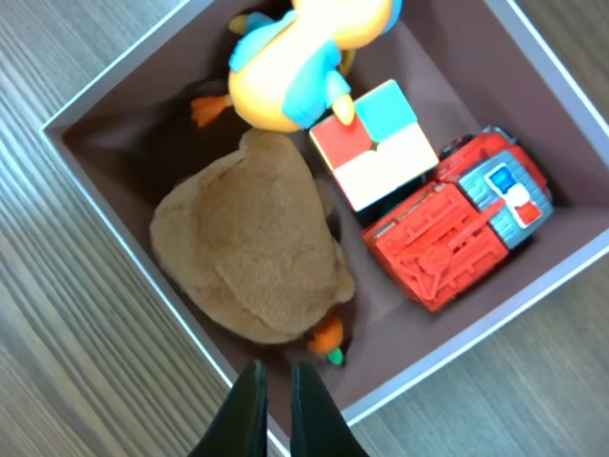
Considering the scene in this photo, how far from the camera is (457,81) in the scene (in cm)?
24.7

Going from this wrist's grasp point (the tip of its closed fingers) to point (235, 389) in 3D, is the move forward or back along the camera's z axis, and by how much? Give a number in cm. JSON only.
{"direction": "back", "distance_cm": 1.9}

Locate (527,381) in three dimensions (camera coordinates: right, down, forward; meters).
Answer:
(0.144, 0.099, 0.274)

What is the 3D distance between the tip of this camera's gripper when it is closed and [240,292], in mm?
104

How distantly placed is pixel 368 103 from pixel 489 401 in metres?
0.209

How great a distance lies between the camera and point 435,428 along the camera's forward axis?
0.278 meters

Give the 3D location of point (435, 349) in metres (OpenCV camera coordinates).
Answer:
(0.058, 0.054, 0.187)

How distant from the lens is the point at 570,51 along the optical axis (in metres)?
0.258

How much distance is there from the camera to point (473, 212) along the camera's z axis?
0.198 metres

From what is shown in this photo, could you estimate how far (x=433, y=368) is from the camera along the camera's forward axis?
7.26 inches

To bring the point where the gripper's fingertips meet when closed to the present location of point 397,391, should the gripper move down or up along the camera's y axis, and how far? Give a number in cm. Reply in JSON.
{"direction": "down", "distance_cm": 3.9}

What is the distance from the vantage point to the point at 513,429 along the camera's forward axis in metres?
0.277

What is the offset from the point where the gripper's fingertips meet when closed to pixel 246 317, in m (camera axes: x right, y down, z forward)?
(-0.023, 0.009, 0.105)

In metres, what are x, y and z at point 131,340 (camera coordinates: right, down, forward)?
(-0.120, 0.078, 0.279)

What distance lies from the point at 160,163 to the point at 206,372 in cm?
14.5

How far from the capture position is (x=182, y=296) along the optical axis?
19.5 cm

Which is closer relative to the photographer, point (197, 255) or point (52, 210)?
point (197, 255)

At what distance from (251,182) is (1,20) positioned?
8.84 inches

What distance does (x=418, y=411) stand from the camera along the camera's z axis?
27.8 centimetres

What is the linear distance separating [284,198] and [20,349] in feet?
0.770

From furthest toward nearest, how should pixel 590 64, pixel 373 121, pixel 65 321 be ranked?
pixel 65 321, pixel 590 64, pixel 373 121

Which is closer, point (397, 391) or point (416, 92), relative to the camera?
point (397, 391)

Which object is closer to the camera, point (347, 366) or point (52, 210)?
point (347, 366)

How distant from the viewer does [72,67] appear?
0.870 ft

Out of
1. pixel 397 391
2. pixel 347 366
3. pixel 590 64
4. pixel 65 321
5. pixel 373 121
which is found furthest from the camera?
pixel 65 321

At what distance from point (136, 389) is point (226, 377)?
0.435 feet

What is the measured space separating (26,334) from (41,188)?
10.5 centimetres
